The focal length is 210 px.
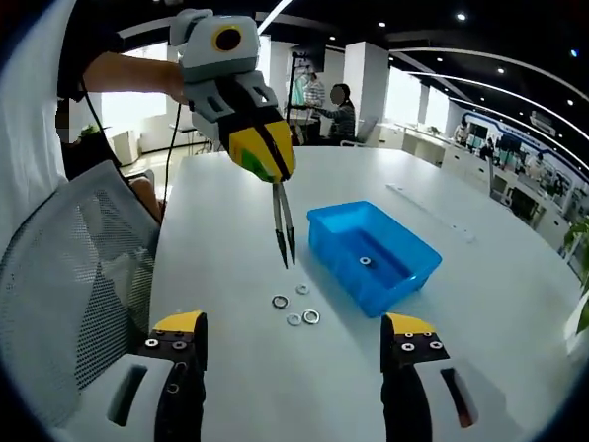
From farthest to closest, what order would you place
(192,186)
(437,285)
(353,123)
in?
(353,123) → (192,186) → (437,285)

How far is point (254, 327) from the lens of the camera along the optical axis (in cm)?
19.0

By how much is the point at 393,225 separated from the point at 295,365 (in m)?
0.233

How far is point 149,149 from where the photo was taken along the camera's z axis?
11.217ft

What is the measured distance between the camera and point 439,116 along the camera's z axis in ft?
14.593

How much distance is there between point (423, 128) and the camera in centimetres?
429.6

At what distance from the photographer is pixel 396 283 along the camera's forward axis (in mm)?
248

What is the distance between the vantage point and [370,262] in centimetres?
27.7

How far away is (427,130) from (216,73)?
579.6 centimetres

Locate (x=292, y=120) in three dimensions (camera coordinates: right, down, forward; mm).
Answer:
(-29, -1102, 2097)

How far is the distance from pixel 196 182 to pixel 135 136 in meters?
4.208

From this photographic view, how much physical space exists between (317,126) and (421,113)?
4.137 metres

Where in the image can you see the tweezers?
[289, 228]

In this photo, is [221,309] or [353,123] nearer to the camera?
[221,309]

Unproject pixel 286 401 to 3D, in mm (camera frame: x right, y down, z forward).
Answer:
(-8, 152, 126)

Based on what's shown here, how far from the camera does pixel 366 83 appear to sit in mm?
3287

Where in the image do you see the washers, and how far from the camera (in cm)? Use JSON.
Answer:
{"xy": [294, 318], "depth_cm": 20.4}

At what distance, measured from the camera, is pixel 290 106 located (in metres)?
1.767

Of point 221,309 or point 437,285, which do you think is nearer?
point 221,309
